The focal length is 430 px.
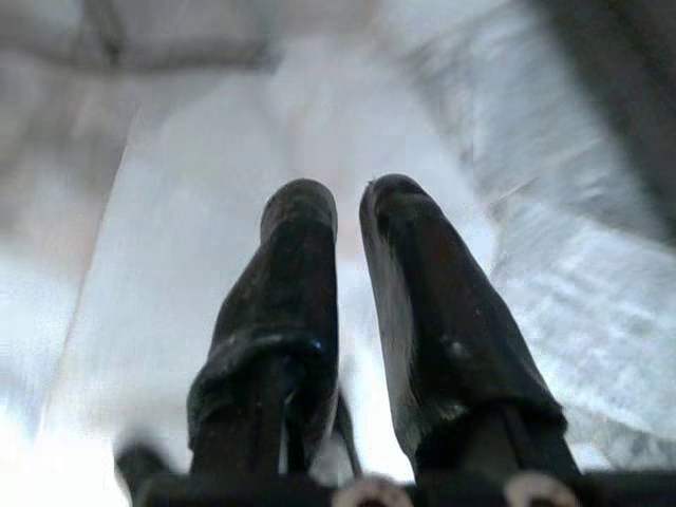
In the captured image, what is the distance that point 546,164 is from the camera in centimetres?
84.5

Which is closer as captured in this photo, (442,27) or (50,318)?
(50,318)

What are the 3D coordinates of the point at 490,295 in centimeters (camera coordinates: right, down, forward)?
(2.9, 0.8, 8.2)

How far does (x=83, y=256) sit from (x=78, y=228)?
0.185ft

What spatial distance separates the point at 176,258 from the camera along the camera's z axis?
2.412ft

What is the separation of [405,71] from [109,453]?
2.818ft

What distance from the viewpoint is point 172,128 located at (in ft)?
2.744

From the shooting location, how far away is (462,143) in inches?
33.06

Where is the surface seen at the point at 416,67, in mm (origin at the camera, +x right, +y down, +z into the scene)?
(157, -368, 853)

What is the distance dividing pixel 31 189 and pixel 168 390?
472mm

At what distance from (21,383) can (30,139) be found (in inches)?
18.45

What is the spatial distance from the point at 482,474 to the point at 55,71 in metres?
1.082

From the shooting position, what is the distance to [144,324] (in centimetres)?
71.0

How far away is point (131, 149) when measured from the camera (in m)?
0.822

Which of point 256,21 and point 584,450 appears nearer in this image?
point 584,450

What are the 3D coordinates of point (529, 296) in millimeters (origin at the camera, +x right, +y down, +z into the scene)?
(348, 82, 778)

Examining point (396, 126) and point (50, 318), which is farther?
point (396, 126)

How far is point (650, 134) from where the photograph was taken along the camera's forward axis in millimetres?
815

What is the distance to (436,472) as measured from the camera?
6.6 centimetres

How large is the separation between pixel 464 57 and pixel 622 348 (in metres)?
0.624

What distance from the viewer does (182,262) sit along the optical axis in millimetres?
732
